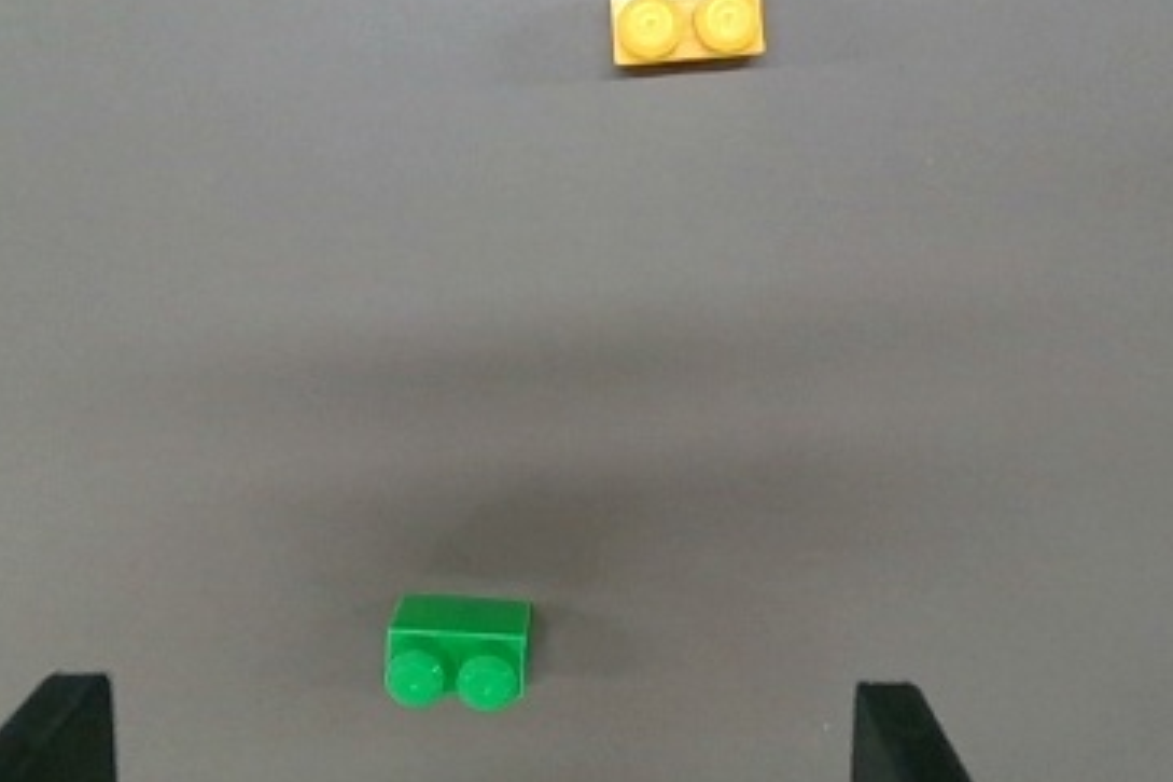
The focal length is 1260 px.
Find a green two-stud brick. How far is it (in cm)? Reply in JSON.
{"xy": [463, 647], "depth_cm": 57.1}
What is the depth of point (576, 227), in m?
0.574
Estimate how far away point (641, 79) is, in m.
0.563
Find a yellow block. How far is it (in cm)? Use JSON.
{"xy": [676, 24], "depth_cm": 51.9}
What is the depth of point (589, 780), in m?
0.614
